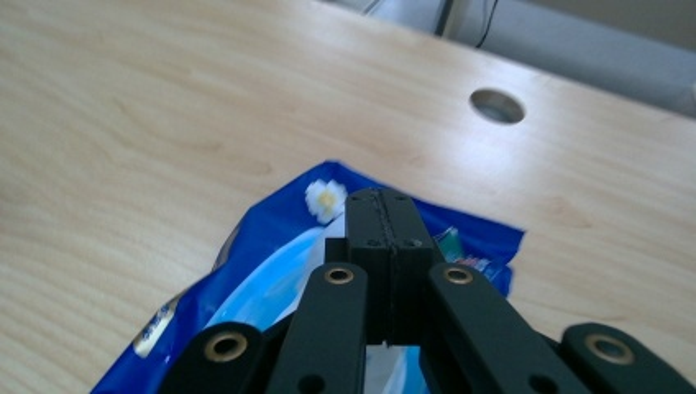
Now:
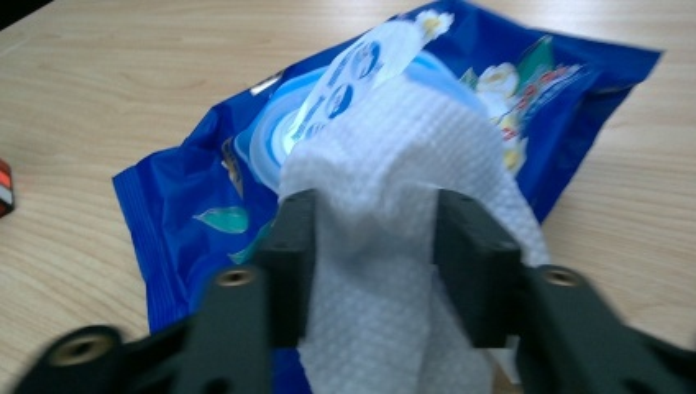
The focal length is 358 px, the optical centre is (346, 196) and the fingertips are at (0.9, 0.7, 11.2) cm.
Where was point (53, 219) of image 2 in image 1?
[25, 311]
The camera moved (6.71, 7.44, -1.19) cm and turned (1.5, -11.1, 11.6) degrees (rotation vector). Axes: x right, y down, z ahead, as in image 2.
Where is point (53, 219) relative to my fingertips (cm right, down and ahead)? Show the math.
Match in image 1: (25, 311)
Lens distortion: small
Without the rotation = (25, 311) rotated by (-1.5, 11.1, -11.6) degrees = (155, 354)
Disparity in y = 354 - 219 = 135 px
Pixels from centre = 354 - 196 = 158 px
Depth = (focal length · move down - pixels from centre · move ahead) / disparity = (358 · 7.44 - 158 · (-1.19)) / 135 = (2663.52 - (-188.02)) / 135 = 2851.54 / 135 = 21.1 cm
Right of the camera ≈ -17.5 cm
Down from the camera ≈ 1.3 cm
From the fingertips = (right, down, depth) - fingertips = (-17.5, 1.3, 21.1) - (0.9, 0.7, 11.2) = (-18.4, 0.6, 9.9) cm
Between the fingers? no
